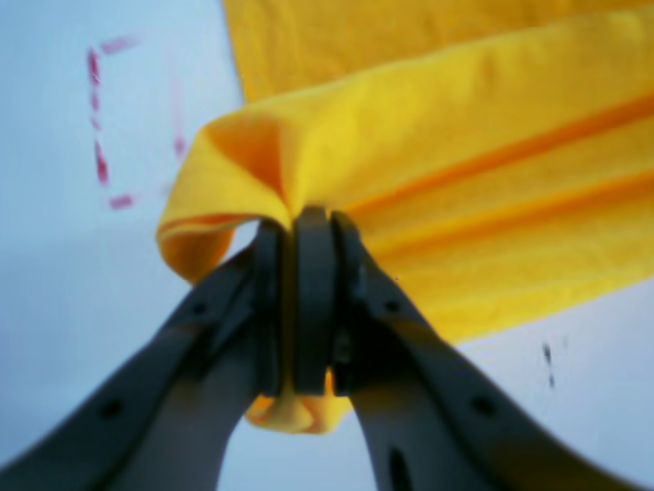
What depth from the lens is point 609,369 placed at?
0.245m

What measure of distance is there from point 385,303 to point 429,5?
26.7cm

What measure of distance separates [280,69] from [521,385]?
267 millimetres

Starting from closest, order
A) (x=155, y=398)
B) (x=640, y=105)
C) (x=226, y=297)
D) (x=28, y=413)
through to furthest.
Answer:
(x=155, y=398) < (x=226, y=297) < (x=640, y=105) < (x=28, y=413)

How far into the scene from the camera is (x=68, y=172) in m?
0.374

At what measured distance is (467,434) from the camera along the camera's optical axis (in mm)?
58

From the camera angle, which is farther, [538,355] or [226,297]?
[538,355]

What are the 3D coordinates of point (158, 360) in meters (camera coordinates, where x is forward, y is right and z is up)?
(0.070, -0.028, -0.019)

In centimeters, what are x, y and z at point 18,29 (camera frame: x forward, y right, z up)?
(42.4, -31.3, 21.8)

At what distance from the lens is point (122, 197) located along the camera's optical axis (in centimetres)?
35.2

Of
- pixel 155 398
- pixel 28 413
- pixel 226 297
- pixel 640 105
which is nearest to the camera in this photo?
pixel 155 398

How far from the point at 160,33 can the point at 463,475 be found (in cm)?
41.4

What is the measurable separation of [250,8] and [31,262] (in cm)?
28.9

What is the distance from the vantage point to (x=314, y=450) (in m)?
0.275

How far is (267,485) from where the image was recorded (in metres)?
0.279

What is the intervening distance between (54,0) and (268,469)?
474 mm

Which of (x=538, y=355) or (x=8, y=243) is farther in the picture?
(x=8, y=243)

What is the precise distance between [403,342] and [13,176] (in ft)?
1.485

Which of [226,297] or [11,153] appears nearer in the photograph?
[226,297]

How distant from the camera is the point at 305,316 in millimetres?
94

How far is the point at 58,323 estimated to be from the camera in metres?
0.349

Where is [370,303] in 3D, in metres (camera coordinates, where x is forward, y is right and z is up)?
(0.088, 0.009, -0.012)

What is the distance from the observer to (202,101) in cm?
34.8
